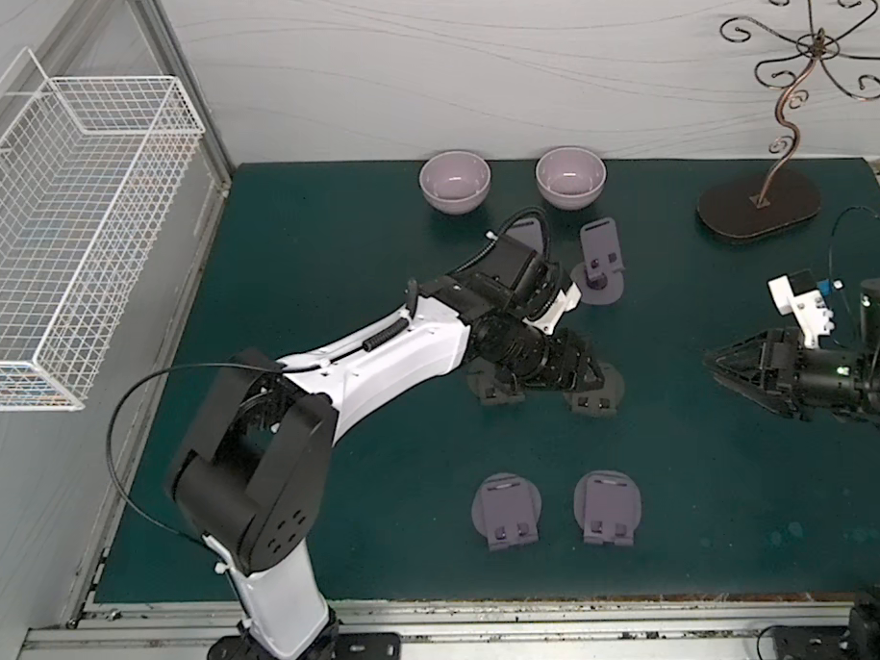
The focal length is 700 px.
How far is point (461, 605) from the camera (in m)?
0.812
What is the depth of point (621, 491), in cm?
86.8
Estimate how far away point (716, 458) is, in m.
0.938
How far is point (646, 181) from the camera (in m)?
1.158
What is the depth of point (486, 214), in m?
1.202
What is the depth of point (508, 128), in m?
1.220
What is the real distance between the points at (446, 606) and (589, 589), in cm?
16.6
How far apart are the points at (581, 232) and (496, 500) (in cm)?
37.7
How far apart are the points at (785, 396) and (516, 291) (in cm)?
28.3
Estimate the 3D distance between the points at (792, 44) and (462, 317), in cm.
62.4
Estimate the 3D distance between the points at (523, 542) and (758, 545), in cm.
28.0
